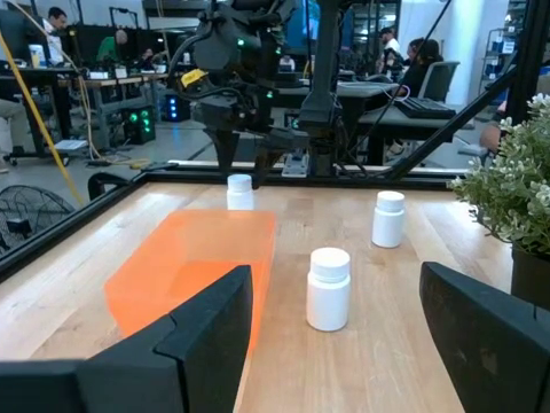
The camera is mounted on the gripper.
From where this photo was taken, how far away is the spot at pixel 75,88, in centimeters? Around 398.3cm
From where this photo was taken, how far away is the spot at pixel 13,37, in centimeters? Around 370.1cm
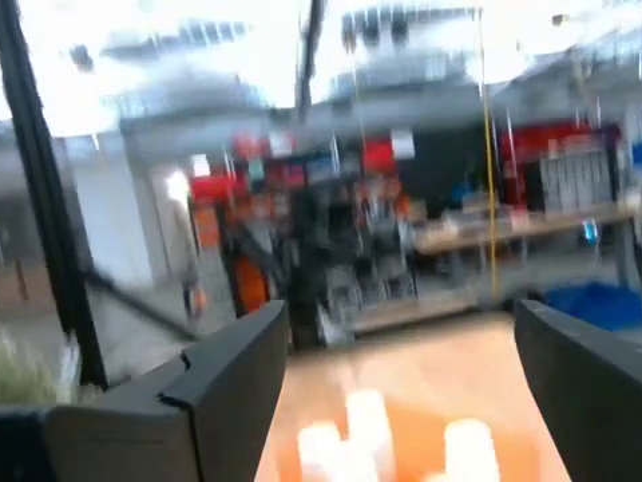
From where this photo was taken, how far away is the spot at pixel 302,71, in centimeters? Around 399.9cm
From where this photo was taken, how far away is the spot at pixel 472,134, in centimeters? Around 418.8cm
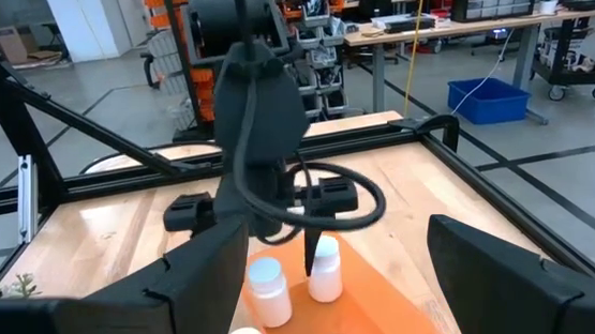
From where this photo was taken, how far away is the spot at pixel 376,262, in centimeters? Around 44.5cm
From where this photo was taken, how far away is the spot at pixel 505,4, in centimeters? Around 236.0cm
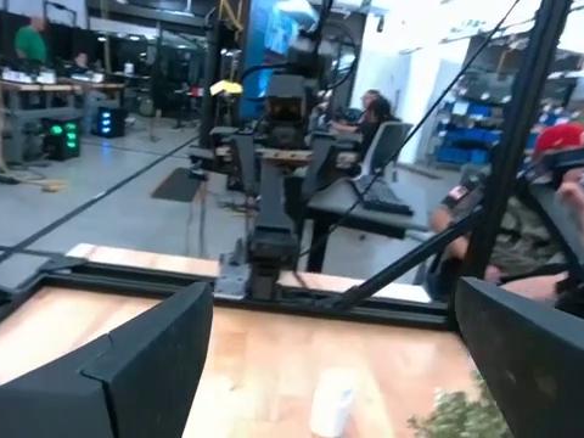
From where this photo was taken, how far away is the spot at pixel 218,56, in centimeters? Around 122.0cm
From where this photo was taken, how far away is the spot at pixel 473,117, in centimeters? Around 444.2cm
